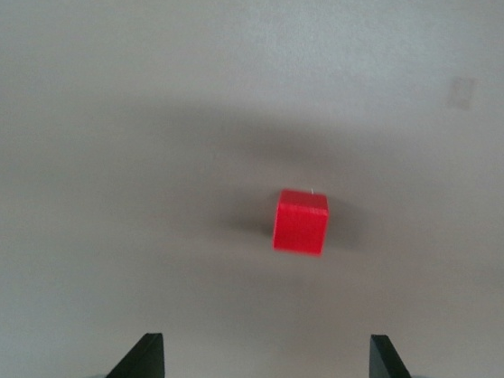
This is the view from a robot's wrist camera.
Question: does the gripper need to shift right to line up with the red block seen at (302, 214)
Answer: yes

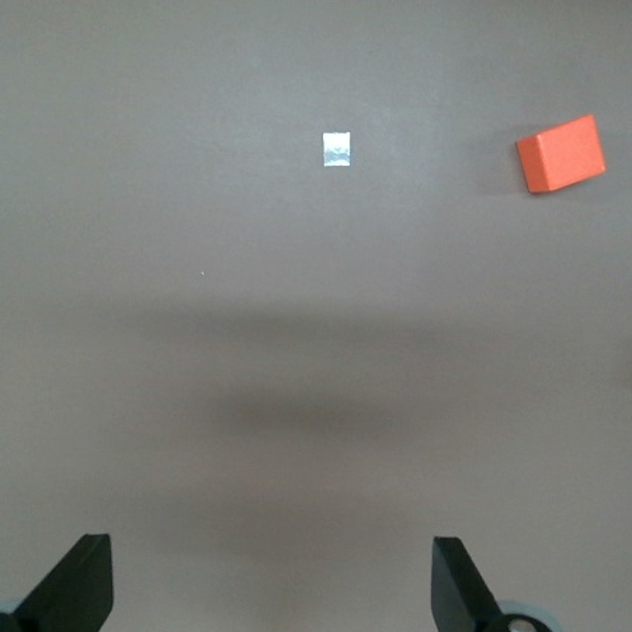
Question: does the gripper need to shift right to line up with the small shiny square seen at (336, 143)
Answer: yes

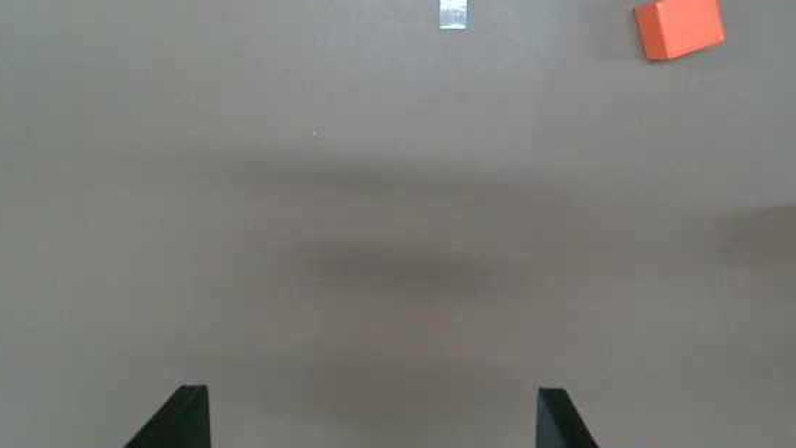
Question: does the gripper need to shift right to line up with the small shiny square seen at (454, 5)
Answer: yes

